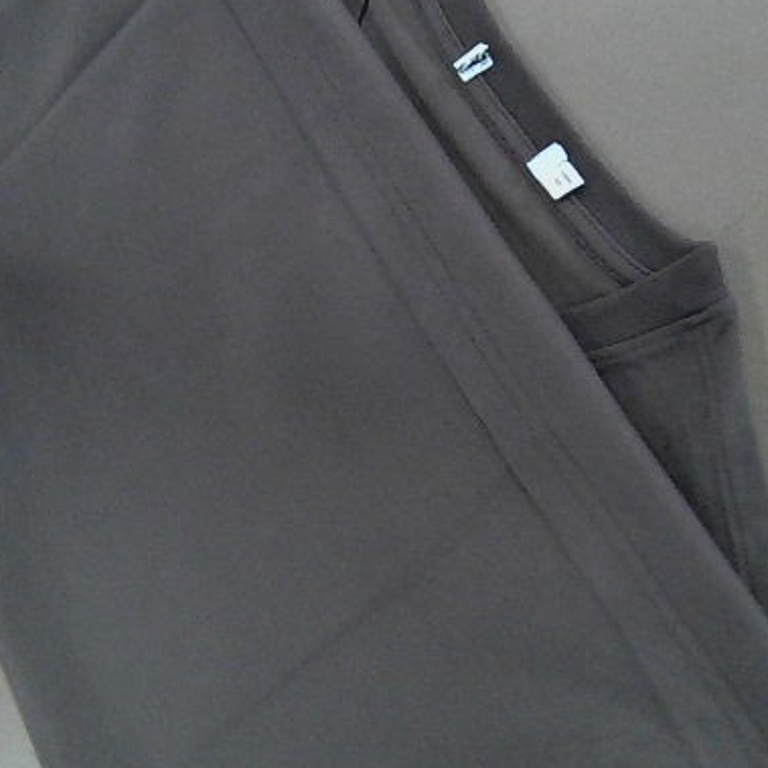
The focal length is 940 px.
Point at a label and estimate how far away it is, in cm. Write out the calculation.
Position in the image: (554, 169)
Edges: (541, 151), (568, 191)
Size in pixels = sqrt((568 - 541)**2 + (191 - 151)**2) = 48 px
Real size ~ 1.8 cm
Distance = focal length * real size / size in pixels = 940 * 1.8 / 48 = 35.2 cm
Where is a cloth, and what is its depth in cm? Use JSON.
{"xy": [323, 448], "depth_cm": 35.9}
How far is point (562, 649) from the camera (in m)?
0.32
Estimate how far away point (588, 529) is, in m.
0.31
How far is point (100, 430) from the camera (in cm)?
40.7
